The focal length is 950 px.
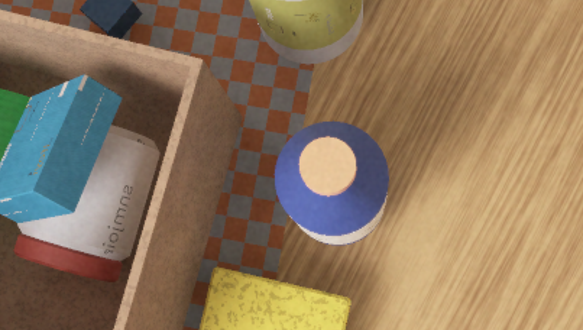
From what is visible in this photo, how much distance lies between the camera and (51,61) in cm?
63.5

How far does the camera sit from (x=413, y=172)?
2.203 ft

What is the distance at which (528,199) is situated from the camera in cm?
66.3

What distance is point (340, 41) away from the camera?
65.4 centimetres

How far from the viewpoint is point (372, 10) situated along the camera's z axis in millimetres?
690

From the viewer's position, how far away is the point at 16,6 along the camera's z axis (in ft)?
2.337

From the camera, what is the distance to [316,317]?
0.626m
